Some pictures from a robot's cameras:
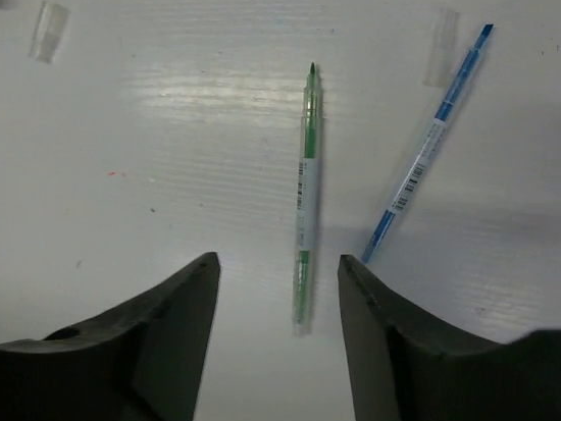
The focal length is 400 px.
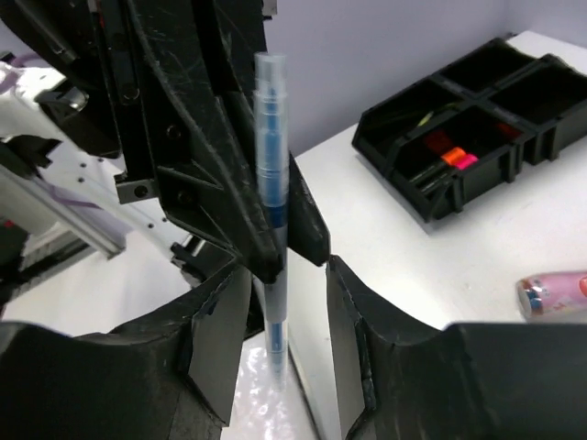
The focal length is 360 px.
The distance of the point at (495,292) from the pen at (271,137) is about 42.9 centimeters.
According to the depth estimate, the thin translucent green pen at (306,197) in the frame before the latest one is 21.0 centimeters from the camera.
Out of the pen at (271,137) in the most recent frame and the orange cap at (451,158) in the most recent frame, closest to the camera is the pen.
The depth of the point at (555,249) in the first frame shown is 18.4 centimeters.
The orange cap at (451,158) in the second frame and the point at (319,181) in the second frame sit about 23.9 centimeters from each other.
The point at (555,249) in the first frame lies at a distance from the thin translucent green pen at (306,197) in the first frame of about 12.2 centimeters.
